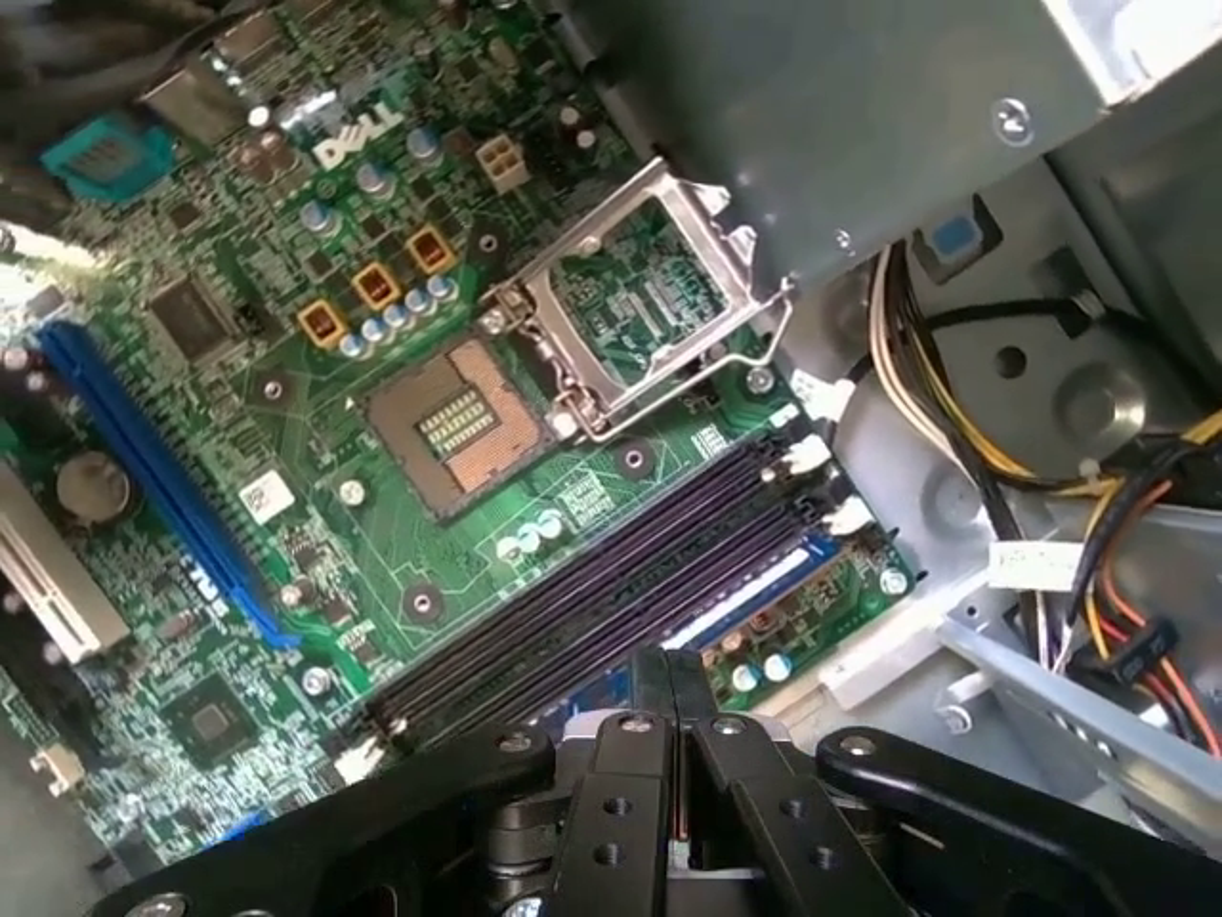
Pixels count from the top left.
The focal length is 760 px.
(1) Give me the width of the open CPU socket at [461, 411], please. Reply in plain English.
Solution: I'd put it at 4.0 cm.
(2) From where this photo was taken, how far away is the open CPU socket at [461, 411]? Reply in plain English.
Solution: That's 21.8 cm.
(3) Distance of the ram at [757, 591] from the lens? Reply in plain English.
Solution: Somewhere near 19.6 cm.
